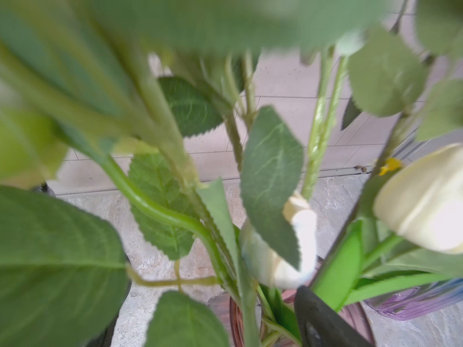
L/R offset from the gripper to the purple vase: 31.3 cm to the right
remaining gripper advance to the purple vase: 12.4 cm
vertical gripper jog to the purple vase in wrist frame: 20.8 cm down
